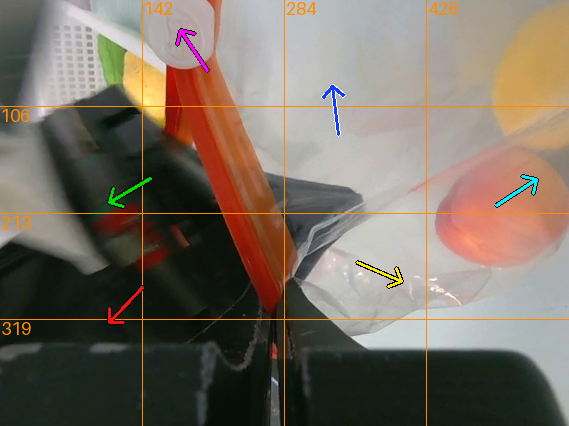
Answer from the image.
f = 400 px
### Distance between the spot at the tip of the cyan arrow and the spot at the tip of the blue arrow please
0.185 m.

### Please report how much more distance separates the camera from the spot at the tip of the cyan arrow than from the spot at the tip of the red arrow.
0.164 m.

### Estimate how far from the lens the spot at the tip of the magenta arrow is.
0.091 m.

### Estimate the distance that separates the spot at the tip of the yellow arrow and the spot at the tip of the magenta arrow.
0.326 m.

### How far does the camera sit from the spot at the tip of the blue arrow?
0.370 m.

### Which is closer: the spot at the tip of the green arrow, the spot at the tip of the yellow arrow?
The spot at the tip of the green arrow.

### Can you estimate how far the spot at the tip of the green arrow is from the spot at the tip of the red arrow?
0.035 m.

